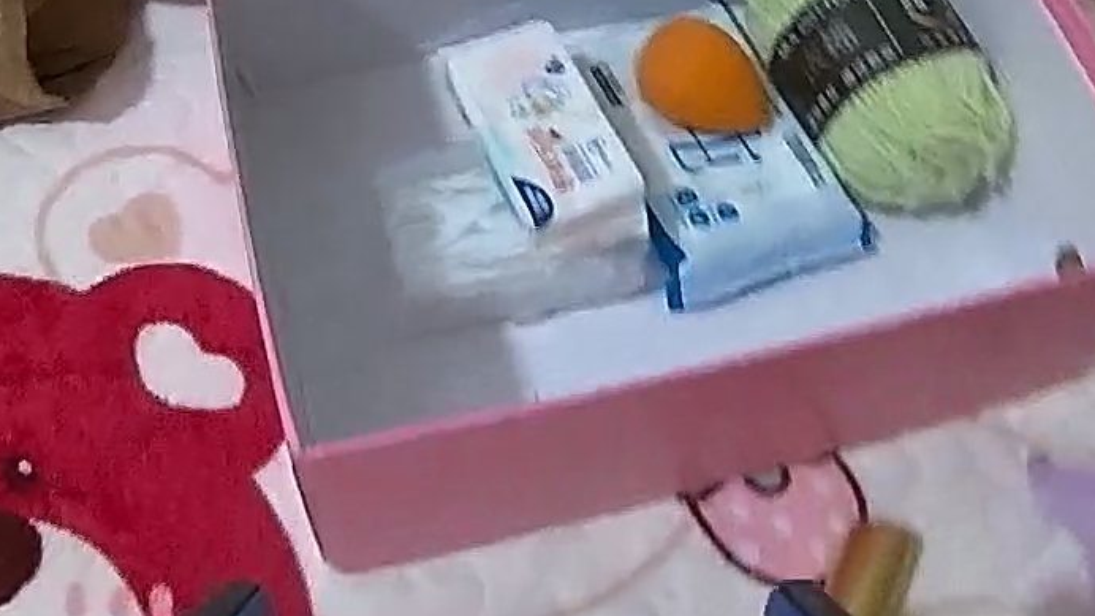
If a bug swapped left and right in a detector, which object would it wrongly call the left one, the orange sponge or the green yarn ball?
The green yarn ball
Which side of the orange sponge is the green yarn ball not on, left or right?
Left
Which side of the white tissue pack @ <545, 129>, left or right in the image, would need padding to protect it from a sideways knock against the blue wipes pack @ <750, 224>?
Right
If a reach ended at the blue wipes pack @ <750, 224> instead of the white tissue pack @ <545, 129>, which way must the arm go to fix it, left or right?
Left
